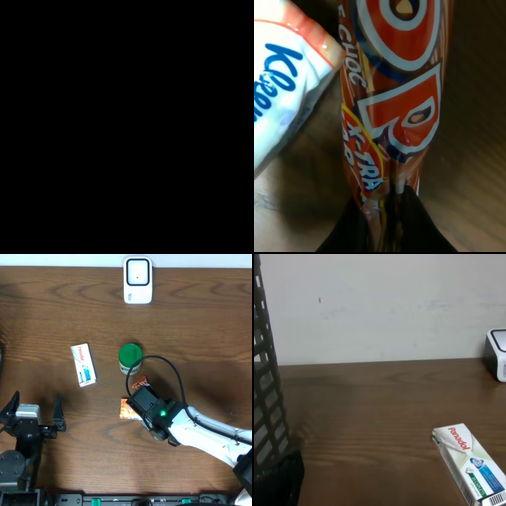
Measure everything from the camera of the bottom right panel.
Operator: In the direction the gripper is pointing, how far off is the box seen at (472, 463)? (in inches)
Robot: 5.3 inches.
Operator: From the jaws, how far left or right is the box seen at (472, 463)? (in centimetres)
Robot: 7.8 centimetres right.
